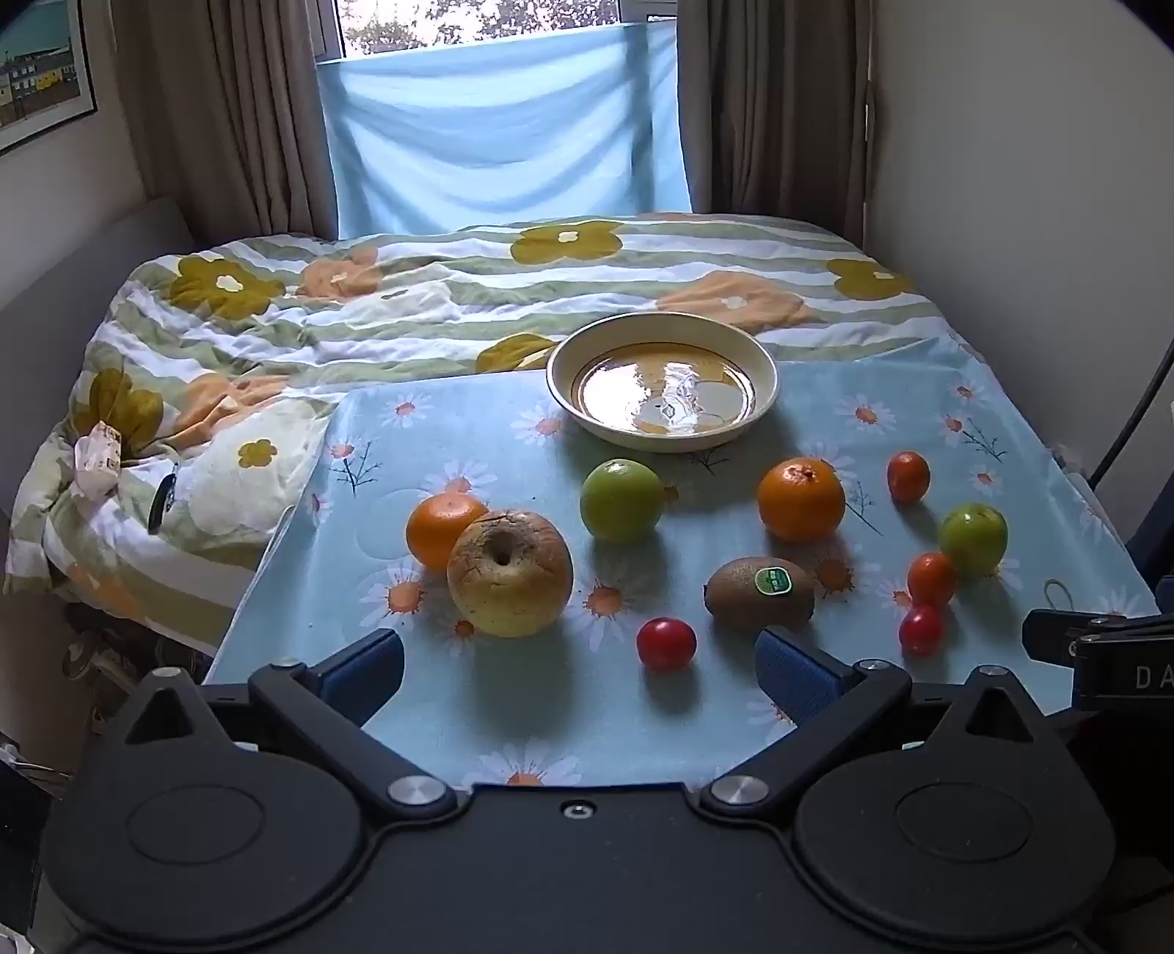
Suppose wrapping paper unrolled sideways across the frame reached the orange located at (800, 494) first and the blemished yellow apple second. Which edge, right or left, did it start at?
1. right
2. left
1. right
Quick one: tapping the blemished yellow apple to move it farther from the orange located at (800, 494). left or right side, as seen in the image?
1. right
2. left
1. right
